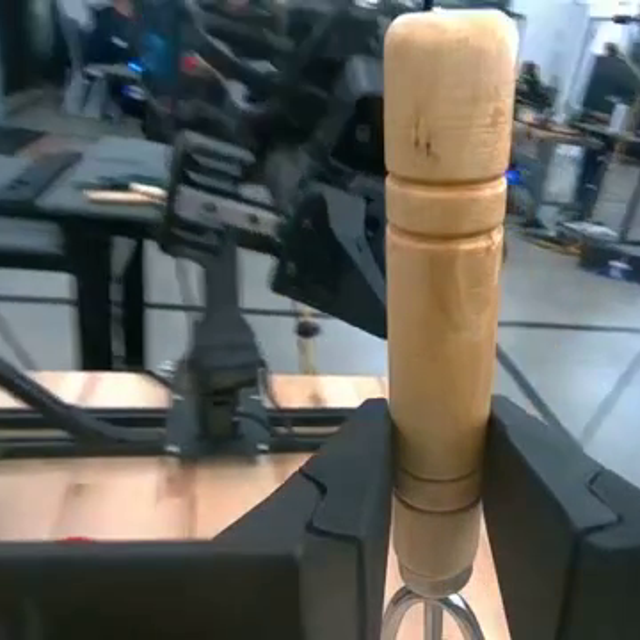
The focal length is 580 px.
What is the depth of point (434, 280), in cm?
8.2
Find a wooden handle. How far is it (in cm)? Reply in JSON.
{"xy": [448, 47], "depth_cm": 7.0}
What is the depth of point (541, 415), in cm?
256.5
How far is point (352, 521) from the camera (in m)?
0.06
